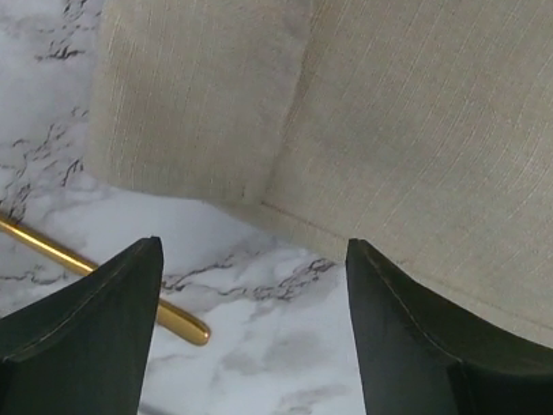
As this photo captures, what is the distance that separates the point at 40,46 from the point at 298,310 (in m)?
0.132

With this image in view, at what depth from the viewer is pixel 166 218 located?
7.76 inches

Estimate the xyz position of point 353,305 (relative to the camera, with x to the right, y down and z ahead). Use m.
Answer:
(0.020, 0.026, 0.142)

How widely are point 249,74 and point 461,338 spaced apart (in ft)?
0.374

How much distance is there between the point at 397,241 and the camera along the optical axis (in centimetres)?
19.1

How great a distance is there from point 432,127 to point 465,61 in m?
0.022

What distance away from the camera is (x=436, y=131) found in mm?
171

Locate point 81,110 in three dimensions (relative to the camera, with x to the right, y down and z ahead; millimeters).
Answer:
(-67, -33, 181)

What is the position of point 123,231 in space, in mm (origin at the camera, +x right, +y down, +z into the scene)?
(-58, 9, 202)

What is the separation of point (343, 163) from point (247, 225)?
4.2 cm

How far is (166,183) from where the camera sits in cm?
18.9

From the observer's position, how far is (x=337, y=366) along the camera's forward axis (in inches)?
8.69

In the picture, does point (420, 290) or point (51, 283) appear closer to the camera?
point (420, 290)

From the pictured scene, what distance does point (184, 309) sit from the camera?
215mm

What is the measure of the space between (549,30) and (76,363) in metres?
0.152

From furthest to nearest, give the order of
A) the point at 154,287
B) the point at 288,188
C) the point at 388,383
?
the point at 288,188 → the point at 154,287 → the point at 388,383

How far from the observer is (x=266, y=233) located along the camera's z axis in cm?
19.5

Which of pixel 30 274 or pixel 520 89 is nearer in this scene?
pixel 520 89

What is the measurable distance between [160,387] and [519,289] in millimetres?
154

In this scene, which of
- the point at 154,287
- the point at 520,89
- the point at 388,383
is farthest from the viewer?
the point at 520,89

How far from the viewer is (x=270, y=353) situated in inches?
8.71

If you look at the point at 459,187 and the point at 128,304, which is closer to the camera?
the point at 128,304

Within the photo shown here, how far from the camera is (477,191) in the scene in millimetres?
179
